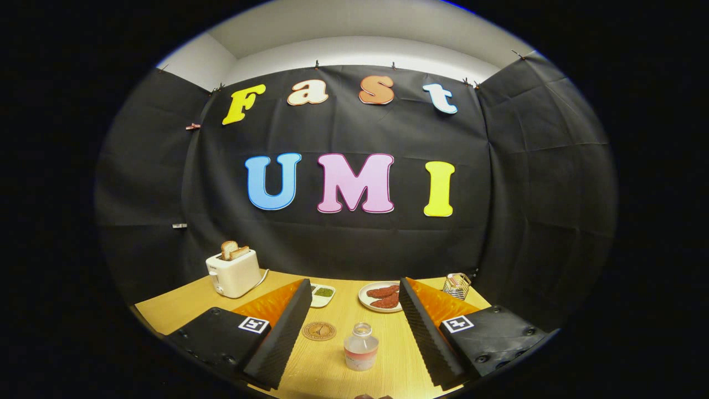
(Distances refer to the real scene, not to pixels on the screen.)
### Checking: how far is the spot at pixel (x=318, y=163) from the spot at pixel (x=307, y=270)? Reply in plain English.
The Euclidean distance from the spot at pixel (x=318, y=163) to the spot at pixel (x=307, y=270) measures 23.0 inches.

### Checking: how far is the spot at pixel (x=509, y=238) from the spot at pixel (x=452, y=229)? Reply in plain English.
The Euclidean distance from the spot at pixel (x=509, y=238) to the spot at pixel (x=452, y=229) measures 12.9 inches.

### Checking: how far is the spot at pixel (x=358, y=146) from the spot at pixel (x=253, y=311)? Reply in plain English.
The Euclidean distance from the spot at pixel (x=358, y=146) to the spot at pixel (x=253, y=311) measures 32.2 inches.

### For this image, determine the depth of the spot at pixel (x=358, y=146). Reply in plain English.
The camera sees the spot at pixel (x=358, y=146) at a depth of 31.3 inches.

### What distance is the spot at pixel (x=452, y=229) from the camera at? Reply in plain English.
From the viewpoint of this photo, the spot at pixel (x=452, y=229) is 31.5 inches away.

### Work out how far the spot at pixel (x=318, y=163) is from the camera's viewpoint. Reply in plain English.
Looking through the camera, the spot at pixel (x=318, y=163) is about 31.2 inches away.

